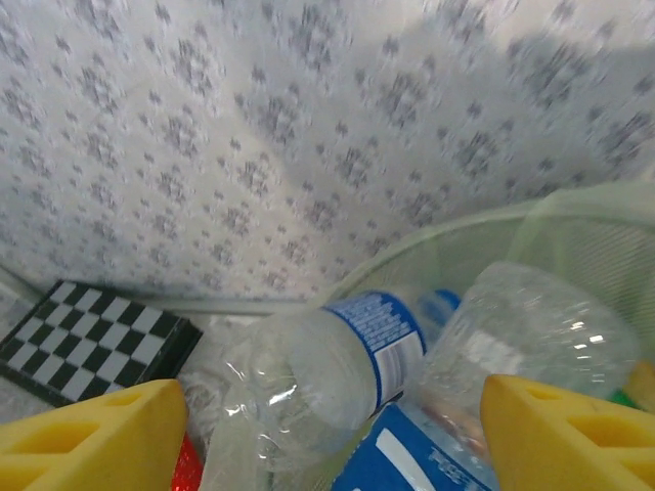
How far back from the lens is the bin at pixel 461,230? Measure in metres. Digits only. 0.245
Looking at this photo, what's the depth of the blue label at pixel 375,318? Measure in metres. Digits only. 0.191
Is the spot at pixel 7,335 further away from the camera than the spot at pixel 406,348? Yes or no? yes
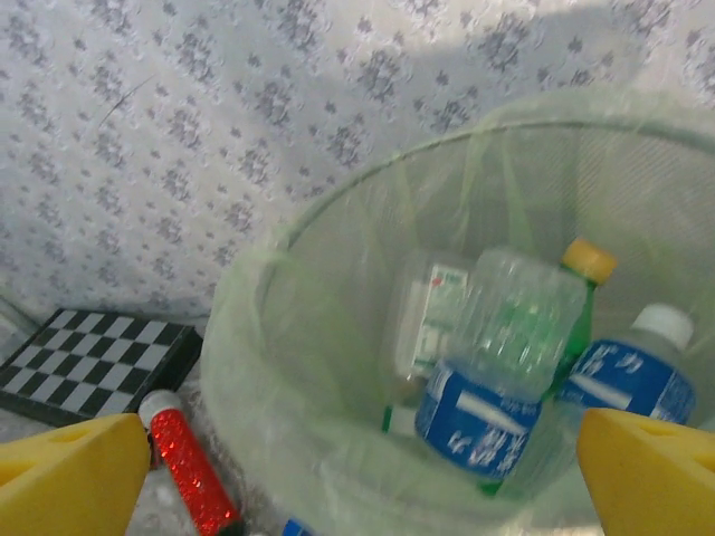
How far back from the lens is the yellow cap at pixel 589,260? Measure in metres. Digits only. 0.275
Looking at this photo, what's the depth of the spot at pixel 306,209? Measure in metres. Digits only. 0.297
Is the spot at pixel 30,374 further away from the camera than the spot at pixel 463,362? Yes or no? yes
